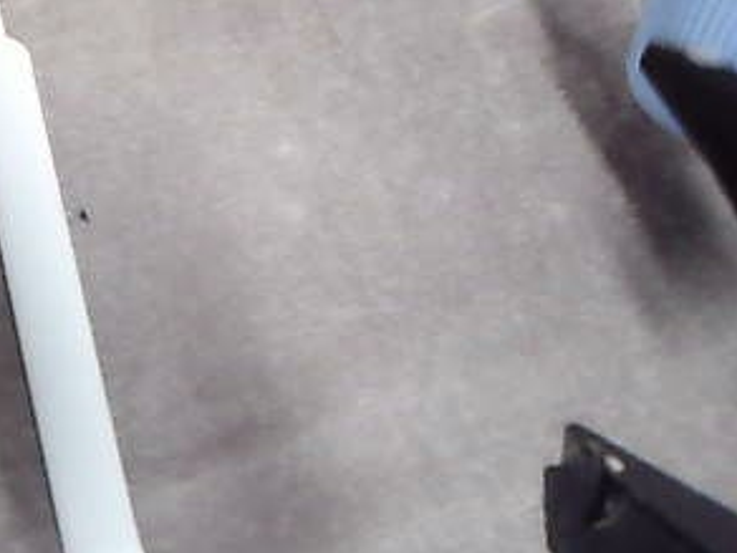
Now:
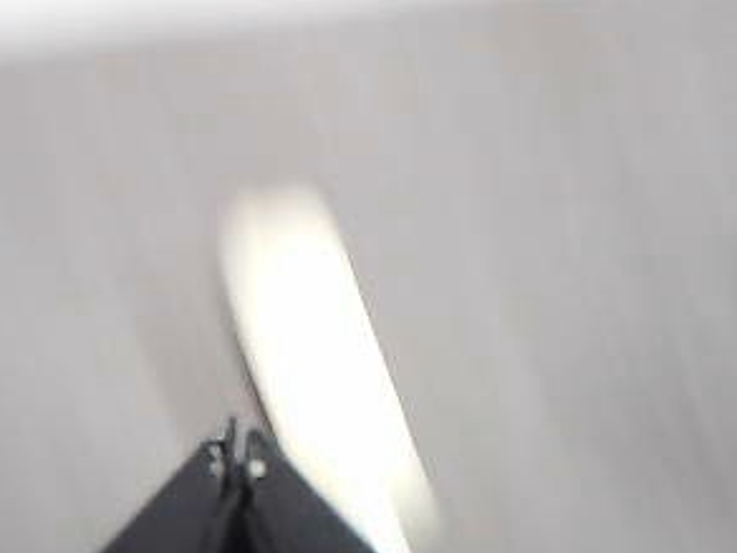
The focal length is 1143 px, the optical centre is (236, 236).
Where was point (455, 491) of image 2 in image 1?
[146, 57]
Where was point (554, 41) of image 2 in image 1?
out of view
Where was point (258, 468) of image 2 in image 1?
on the gripper
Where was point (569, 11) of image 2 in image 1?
out of view
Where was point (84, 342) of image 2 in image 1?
out of view
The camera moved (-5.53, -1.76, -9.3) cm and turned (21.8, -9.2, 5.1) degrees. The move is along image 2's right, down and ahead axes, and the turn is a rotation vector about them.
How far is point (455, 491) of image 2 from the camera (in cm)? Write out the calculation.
In image 1: (146, 57)
Lens distortion: small
Corrected for the turn = (146, 57) rotated by (-21.8, 9.2, -5.1) degrees = (336, 499)
Parallax in x = 336 - 455 = -119 px
Pixels from centre = 336 - 236 = 100 px
Depth = (focal length · move right - pixels from centre · move ahead) / parallax = (1143 · (-5.53) - 100 · (-9.3)) / (-119) = (-6320.79 - (-930)) / (-119) = -5390.79 / (-119) = 45.3 cm
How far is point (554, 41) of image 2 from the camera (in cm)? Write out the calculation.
In image 1: out of view, so can't triangulate
Depth ≈ 71.6 cm
